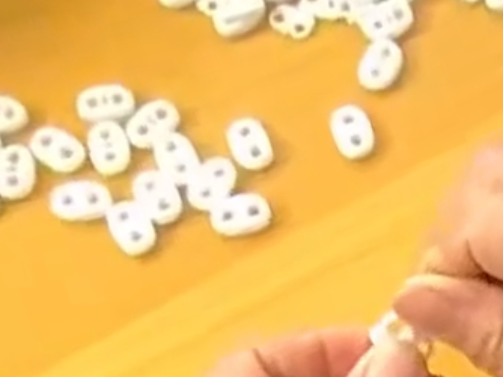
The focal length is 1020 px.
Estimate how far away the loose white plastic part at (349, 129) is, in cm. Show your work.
Edge pixels: (353, 103), (353, 161)
Actual size ≈ 2.3 cm
Size in pixels = 161 - 103 = 58 px
Depth = focal length × actual size / size in pixels = 1020 × 2.3 / 58 = 40.4 cm
